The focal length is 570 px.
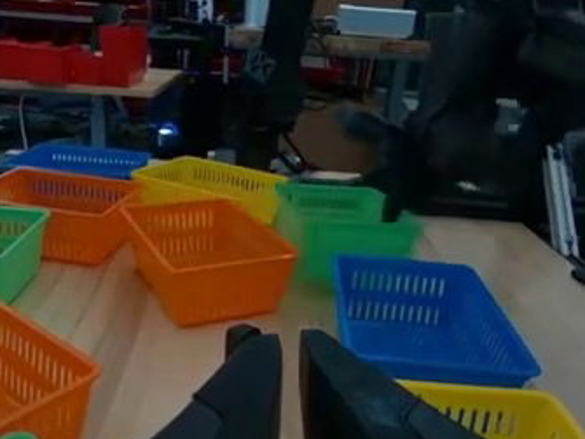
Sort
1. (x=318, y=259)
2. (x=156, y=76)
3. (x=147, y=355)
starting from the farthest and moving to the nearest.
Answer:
(x=156, y=76), (x=318, y=259), (x=147, y=355)

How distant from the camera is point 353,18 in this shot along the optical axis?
240.3cm

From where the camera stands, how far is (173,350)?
0.417 meters

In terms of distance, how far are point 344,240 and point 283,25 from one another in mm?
274

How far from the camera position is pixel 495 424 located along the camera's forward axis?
1.053ft

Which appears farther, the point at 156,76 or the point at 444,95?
the point at 156,76

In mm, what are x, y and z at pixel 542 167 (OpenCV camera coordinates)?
(306, -63, 728)

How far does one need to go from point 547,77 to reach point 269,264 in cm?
25.5

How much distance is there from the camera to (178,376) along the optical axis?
38.8cm

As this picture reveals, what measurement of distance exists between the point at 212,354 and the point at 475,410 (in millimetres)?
192

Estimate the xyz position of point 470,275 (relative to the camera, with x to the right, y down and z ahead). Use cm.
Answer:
(14.0, 4.5, 45.9)

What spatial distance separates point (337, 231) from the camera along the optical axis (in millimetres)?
546

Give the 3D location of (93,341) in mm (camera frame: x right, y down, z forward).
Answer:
(-152, 93, 415)

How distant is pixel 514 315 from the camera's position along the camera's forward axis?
0.534m

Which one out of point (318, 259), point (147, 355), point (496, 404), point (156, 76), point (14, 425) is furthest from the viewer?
point (156, 76)

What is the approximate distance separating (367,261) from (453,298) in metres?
0.078

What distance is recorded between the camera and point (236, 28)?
213.6 centimetres

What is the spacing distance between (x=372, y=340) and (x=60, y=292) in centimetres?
27.2

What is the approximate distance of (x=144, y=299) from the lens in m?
0.486

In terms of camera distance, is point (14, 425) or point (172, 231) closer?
point (14, 425)

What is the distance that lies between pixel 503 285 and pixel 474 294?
0.169 meters

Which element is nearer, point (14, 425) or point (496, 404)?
point (14, 425)

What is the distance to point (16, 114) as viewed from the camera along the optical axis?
11.364 ft
